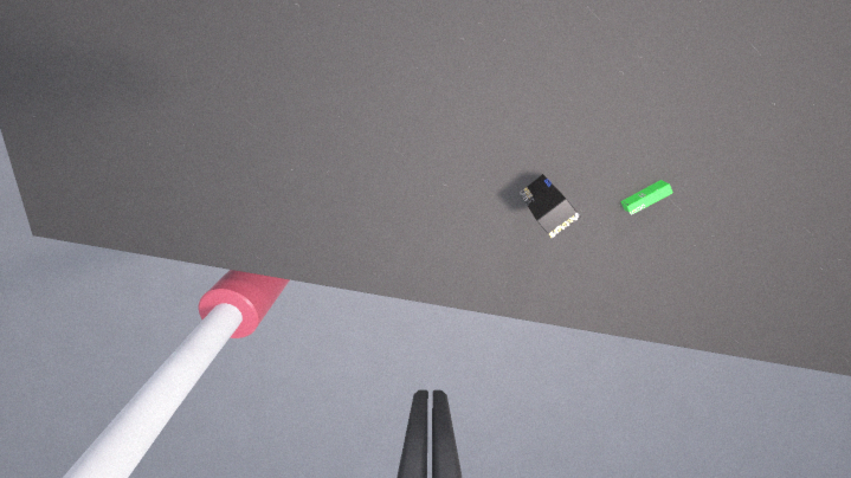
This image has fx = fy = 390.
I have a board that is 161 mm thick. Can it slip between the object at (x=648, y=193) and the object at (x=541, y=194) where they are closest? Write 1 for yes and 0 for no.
0
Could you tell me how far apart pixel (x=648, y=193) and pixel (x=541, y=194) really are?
146 mm.
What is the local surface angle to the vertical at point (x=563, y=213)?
90°.
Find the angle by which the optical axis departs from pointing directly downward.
24°.
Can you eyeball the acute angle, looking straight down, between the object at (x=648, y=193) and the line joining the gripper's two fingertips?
34°.
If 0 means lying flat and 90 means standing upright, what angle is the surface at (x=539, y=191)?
90°.
